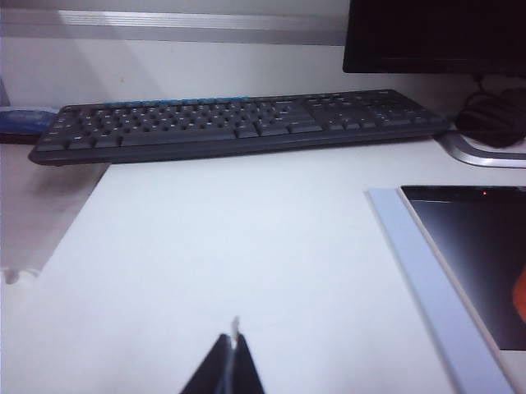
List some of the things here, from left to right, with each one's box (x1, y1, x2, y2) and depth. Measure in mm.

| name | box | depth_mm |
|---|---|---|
| blue plastic object | [0, 107, 58, 144] | 518 |
| black keyboard | [29, 89, 450, 165] | 388 |
| black monitor | [344, 0, 526, 76] | 367 |
| black tablet | [401, 186, 526, 350] | 286 |
| black cable | [473, 74, 486, 92] | 509 |

